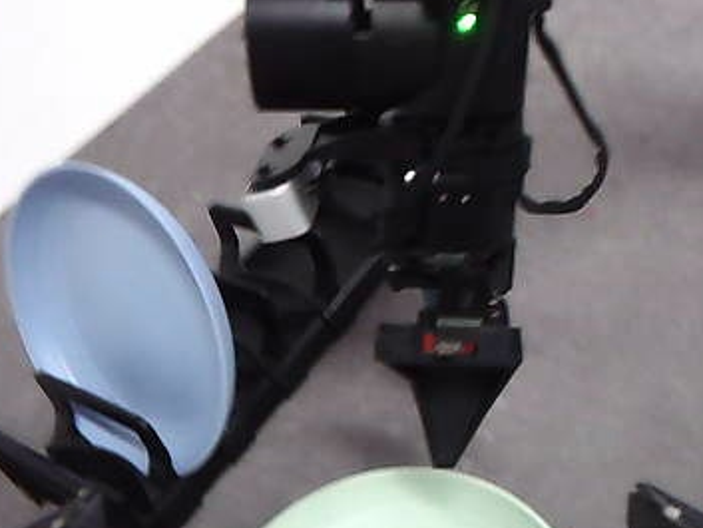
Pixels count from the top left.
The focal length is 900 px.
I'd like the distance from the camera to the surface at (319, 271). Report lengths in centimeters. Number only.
61.2

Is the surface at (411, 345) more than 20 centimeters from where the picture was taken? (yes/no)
Yes

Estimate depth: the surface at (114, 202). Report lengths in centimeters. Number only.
53.0

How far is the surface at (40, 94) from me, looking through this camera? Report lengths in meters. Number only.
0.886

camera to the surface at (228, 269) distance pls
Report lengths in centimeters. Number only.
66.2

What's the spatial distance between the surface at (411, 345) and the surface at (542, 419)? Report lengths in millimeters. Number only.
122

